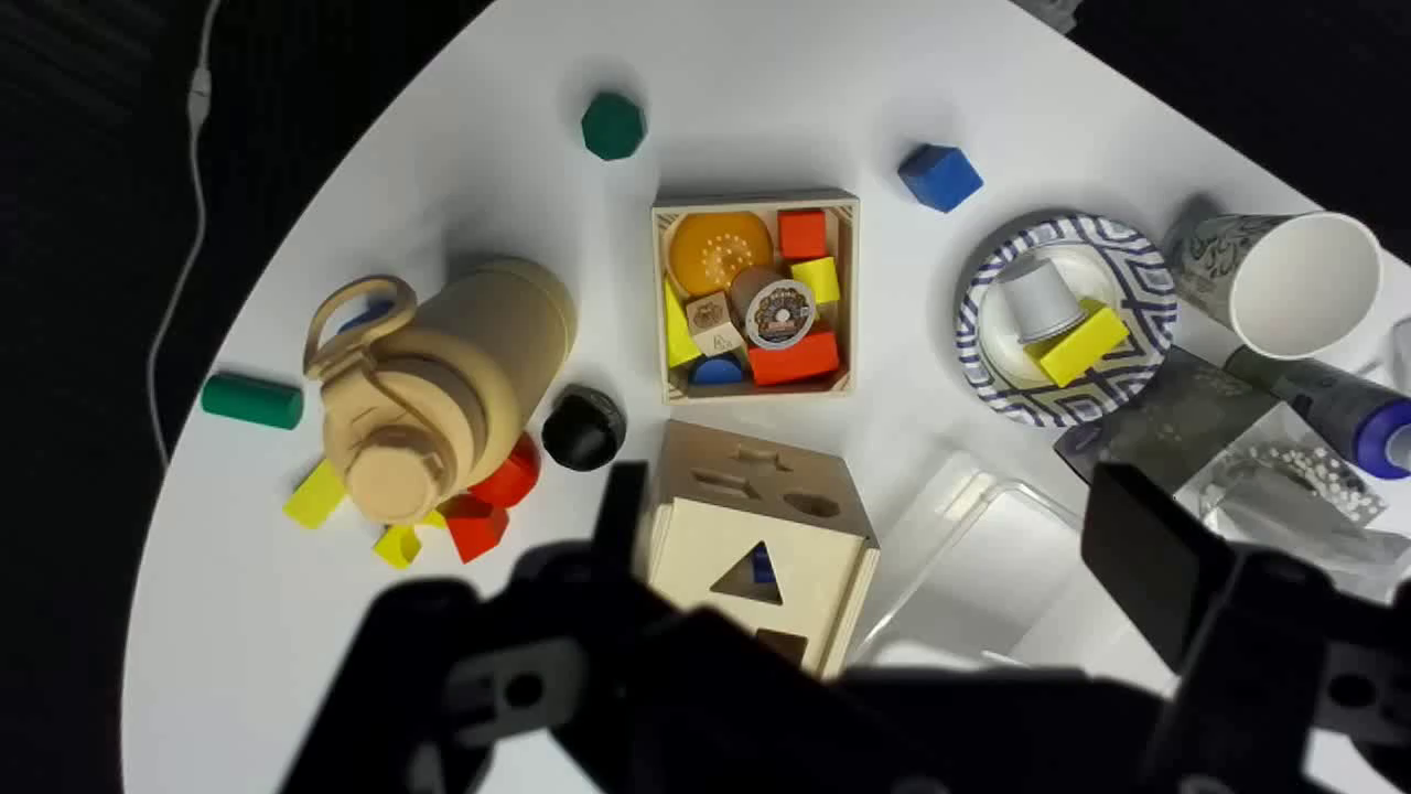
(1) Planning a pinch grasp on the patterned plate at (1109, 260): how wide is it (metres)?
Solution: 0.151
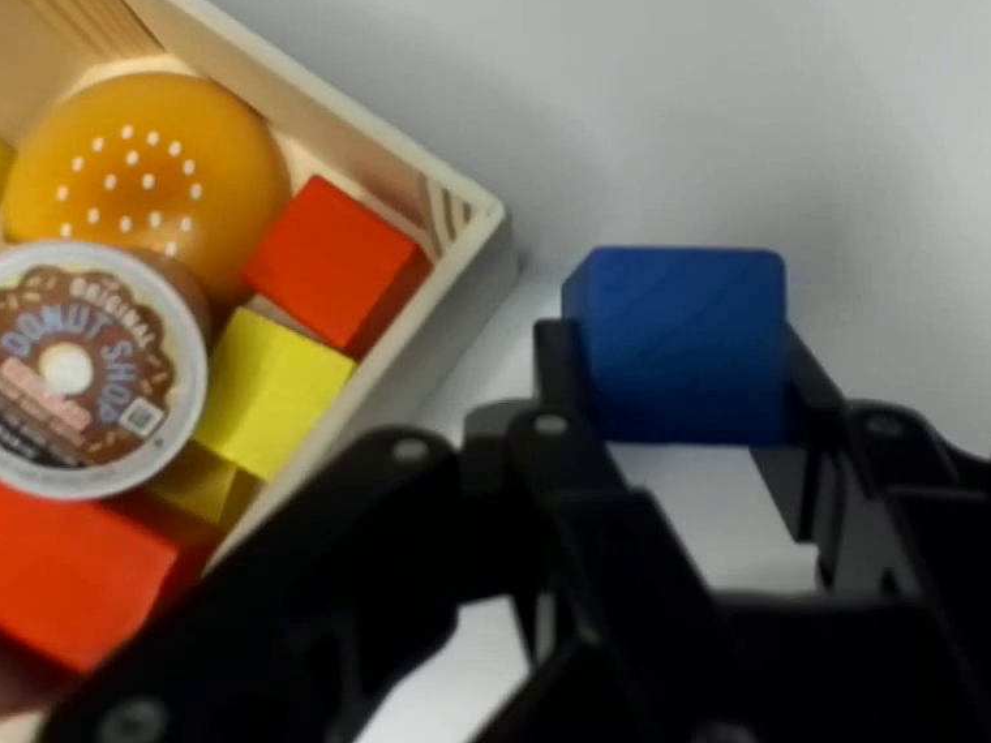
(2) Planning a pinch grasp on the blue block at (670, 308): how wide is it (metres)?
Solution: 0.030
